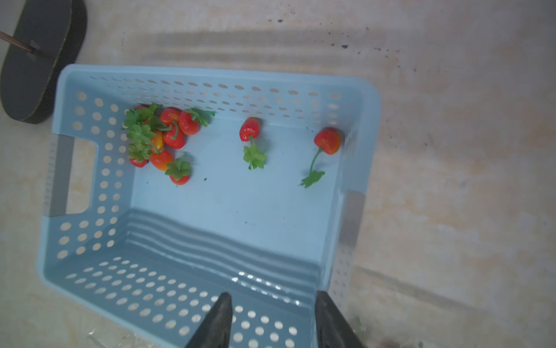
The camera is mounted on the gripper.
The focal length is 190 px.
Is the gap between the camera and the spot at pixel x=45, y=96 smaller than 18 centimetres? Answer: nope
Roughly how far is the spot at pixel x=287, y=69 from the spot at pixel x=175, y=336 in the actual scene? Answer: 26.1 centimetres
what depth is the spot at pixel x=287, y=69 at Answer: 21.7 centimetres
